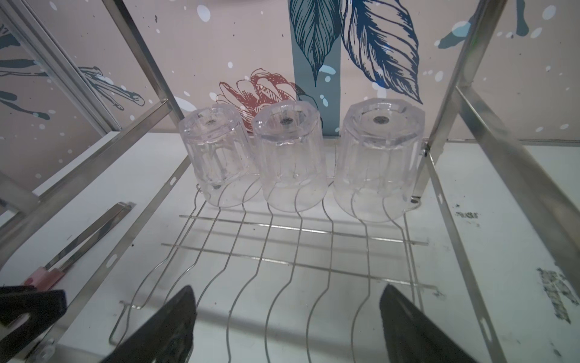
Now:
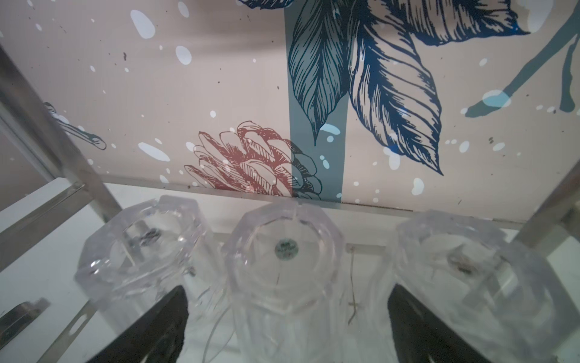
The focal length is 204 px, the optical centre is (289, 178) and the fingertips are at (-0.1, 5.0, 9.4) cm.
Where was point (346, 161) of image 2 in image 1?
[342, 98]
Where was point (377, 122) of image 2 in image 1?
[365, 60]
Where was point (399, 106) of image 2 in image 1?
[383, 43]
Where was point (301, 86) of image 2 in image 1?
[301, 33]
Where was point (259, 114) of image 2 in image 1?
[267, 61]
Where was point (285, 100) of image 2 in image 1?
[289, 46]
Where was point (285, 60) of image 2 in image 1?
[286, 9]
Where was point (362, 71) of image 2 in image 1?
[351, 14]
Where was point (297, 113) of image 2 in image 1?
[299, 58]
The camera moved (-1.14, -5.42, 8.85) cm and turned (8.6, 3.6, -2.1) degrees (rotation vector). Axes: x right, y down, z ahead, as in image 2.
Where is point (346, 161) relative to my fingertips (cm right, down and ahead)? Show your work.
In image 1: (342, 98)
Lens distortion: small, but non-square pixels can throw off triangulation
Depth by eye ~ 32.4 cm
Right of the camera ~ 9.2 cm
Down from the camera ~ -2.6 cm
From the fingertips = (right, down, depth) - fingertips = (9.2, -2.6, 32.4) - (-0.1, 5.0, 9.4) = (9.3, -7.6, 23.0) cm
Between the fingers? no
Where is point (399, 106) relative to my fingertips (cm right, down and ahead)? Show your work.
In image 1: (383, 43)
Lens distortion: small
Without the rotation = (383, 43) rotated by (-8.6, -3.6, 2.1) degrees = (365, 89)
Disparity in x = 365 - 399 = -34 px
Pixels from centre = 365 - 289 = 76 px
Depth = (focal length * move right - pixels from centre * move ahead) / disparity = (204 * (-1.14) - 76 * 8.85) / (-34) = (-232.56 - 672.6) / (-34) = -905.16 / (-34) = 26.6 cm
Right of the camera ~ 14.4 cm
Down from the camera ~ -8.9 cm
From the fingertips = (right, down, depth) - fingertips = (14.4, -8.9, 26.6) - (-0.1, 5.0, 9.4) = (14.5, -13.9, 17.2) cm
Between the fingers? no
